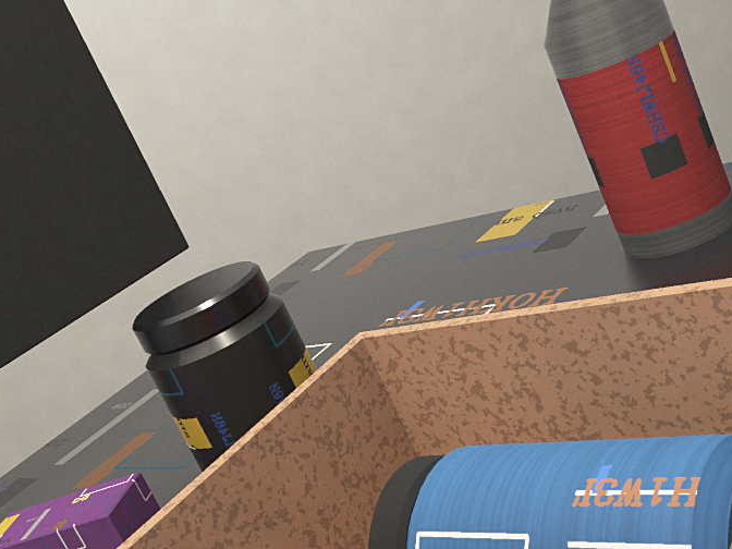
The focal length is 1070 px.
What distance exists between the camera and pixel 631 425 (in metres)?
0.372

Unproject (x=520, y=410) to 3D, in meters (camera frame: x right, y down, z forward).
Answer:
(0.057, 0.050, 0.398)

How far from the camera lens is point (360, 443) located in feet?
1.376

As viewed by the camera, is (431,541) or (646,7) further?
(646,7)

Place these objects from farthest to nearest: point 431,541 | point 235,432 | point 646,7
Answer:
point 646,7
point 235,432
point 431,541

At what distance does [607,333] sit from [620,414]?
0.032 m

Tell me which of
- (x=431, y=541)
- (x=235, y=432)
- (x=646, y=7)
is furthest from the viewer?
(x=646, y=7)

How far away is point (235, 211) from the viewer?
8.700 feet

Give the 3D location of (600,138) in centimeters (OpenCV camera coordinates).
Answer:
(12.6, -7.3, 57.3)

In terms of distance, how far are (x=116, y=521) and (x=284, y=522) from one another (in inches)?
3.36

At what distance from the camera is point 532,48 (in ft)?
9.483

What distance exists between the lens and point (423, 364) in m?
0.416

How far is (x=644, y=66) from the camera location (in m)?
0.551

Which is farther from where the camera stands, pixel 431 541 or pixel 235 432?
pixel 235 432

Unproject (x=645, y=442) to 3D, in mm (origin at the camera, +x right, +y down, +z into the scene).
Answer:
(74, 45, 283)

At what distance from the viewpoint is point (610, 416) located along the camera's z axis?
375 millimetres

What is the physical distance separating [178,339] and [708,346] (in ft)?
0.711

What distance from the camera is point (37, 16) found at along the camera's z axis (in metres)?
0.659

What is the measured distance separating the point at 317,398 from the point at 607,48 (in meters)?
0.259

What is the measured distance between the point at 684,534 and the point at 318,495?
0.579 feet

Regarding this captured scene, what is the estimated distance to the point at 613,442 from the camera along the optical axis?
29.1 centimetres

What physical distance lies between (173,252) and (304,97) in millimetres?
2020
